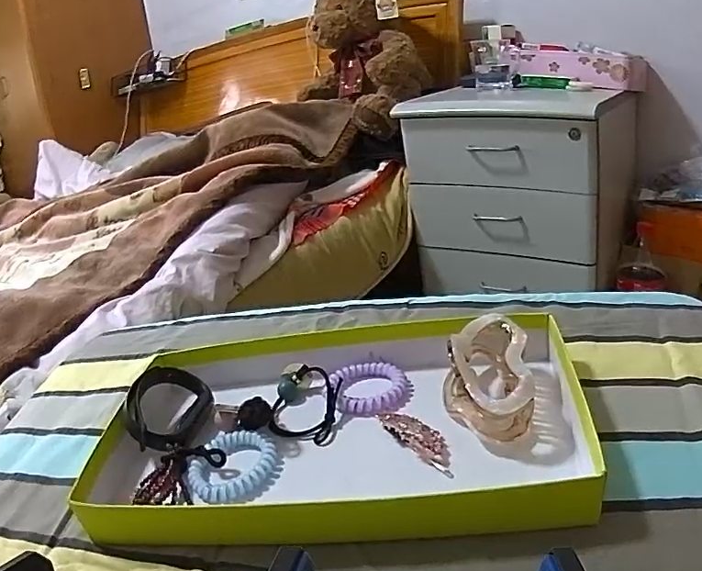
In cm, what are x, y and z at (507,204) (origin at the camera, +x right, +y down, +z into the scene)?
(29.0, -16.2, 104.7)

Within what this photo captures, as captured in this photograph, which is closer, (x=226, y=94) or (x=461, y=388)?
(x=461, y=388)

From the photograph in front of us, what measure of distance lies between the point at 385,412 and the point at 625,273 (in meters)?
0.918

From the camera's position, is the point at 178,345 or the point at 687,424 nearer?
the point at 687,424

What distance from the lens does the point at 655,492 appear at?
9.28 inches

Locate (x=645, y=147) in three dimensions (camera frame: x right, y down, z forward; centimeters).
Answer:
(69.7, -37.6, 123.3)

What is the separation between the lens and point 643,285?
1.028 metres

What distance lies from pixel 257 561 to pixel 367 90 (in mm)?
1167

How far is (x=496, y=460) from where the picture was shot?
0.915 ft

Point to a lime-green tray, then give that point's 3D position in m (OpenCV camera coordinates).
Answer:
(335, 521), at (-0.009, 0.106, 0.239)

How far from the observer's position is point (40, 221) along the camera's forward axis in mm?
1503

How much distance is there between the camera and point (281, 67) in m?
1.766

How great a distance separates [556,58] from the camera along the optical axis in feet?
3.802

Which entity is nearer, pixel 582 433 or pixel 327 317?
pixel 582 433

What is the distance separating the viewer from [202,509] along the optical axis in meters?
0.246

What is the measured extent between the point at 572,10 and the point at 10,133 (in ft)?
7.614

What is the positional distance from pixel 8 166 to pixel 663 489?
114.37 inches

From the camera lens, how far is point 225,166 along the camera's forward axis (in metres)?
1.168
